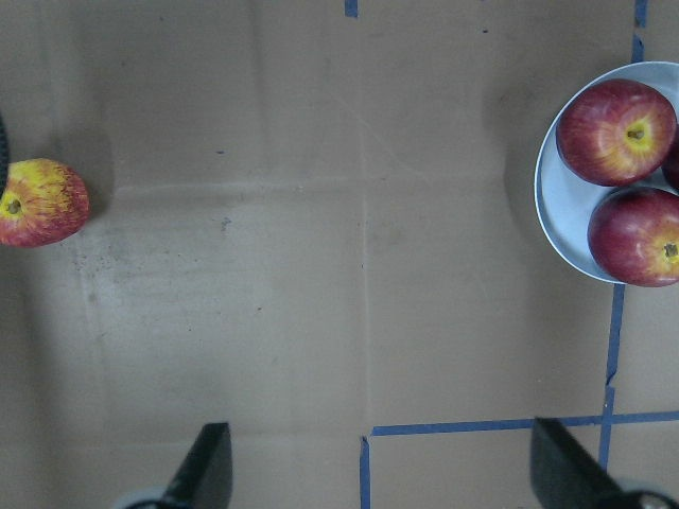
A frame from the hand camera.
closer to viewer the spot at 523,271 vs the spot at 644,200 ... spot at 644,200
the spot at 452,316 distance from lens (meters) ... 0.447
distance from camera to the spot at 105,402 (meters) ... 0.456
the spot at 411,372–the spot at 523,271 distance (meters) ... 0.137
real distance the spot at 644,200 to the spot at 346,231 (meters) ... 0.233
depth of the spot at 411,372 (meters) ... 0.458
the spot at 368,217 z-depth (meters) ... 0.426
